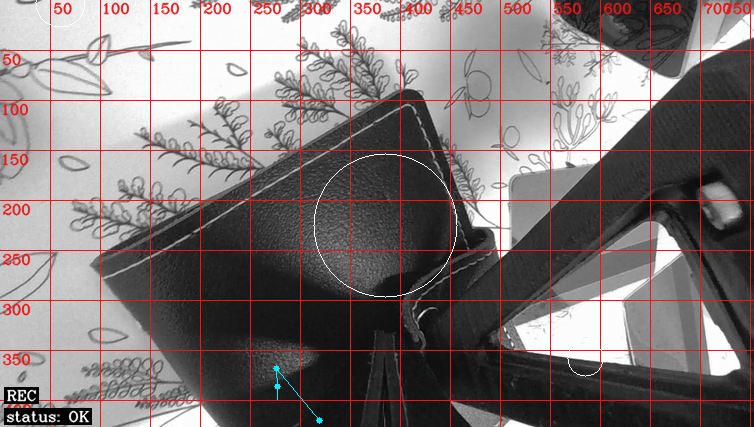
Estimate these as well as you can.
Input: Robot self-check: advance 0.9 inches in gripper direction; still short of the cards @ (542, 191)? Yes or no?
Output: yes
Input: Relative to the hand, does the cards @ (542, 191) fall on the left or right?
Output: right
